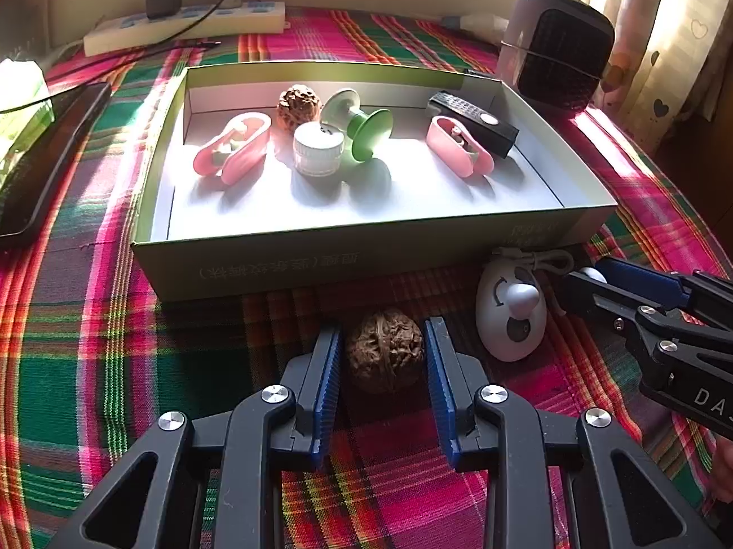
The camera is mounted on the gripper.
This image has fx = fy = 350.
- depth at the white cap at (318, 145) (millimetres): 171
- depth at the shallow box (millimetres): 109
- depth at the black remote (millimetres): 219
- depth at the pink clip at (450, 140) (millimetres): 205
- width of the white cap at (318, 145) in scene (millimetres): 26
